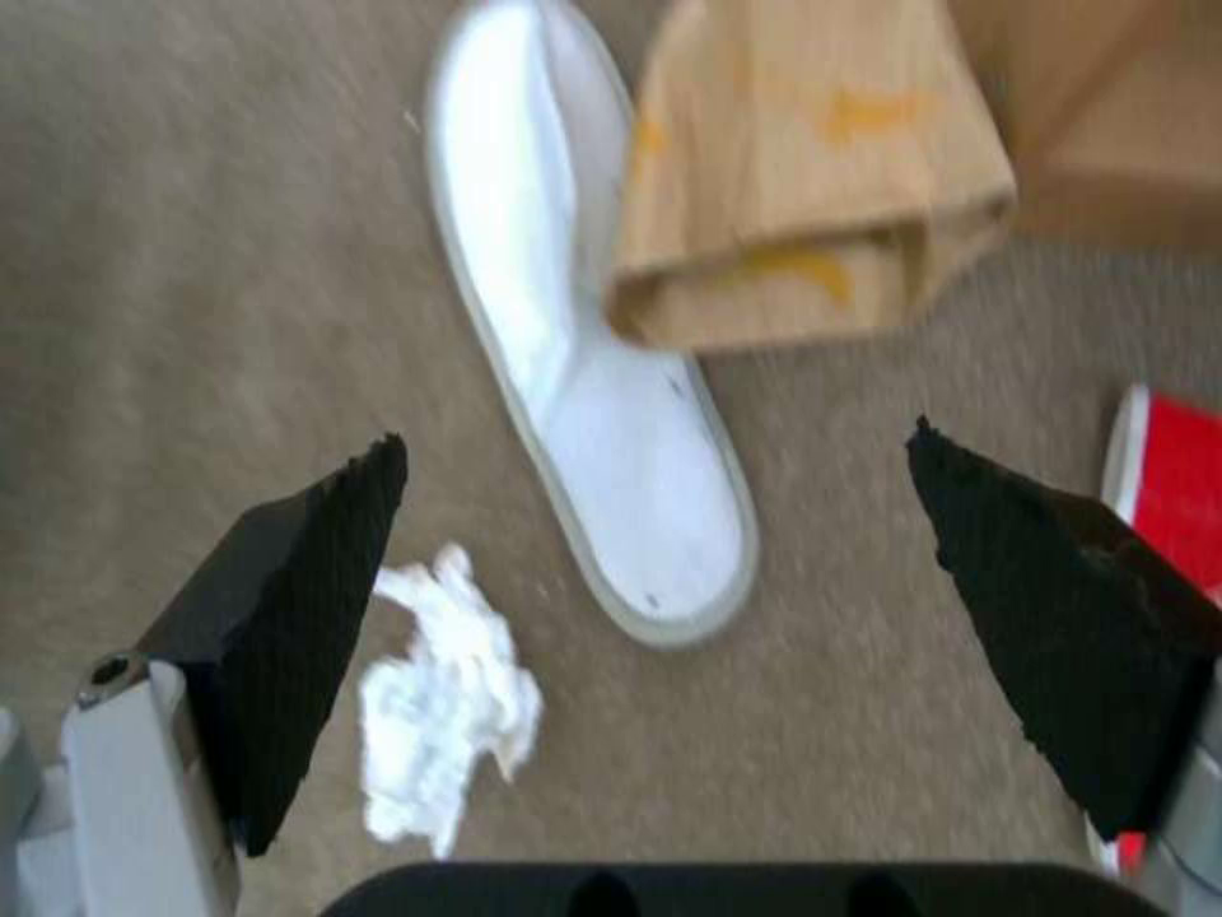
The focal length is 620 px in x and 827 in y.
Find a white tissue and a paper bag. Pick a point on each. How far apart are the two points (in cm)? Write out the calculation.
White tissue: pixel (456, 702), depth ≈ 28.8 cm
Paper bag: pixel (821, 173), depth ≈ 26.5 cm
Gap in the image plane ≈ 23.9 cm
Depth gap = 28.8 - 26.5 = 2.3 cm
Total distance = sqrt(gap in the image plane^2 + depth gap^2) = sqrt(23.9^2 + 2.3^2) = 24.0 cm
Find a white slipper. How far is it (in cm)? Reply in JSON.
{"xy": [618, 422], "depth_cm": 30.1}
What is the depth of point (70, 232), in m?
0.331
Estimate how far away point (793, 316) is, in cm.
30.9
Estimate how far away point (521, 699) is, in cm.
28.9
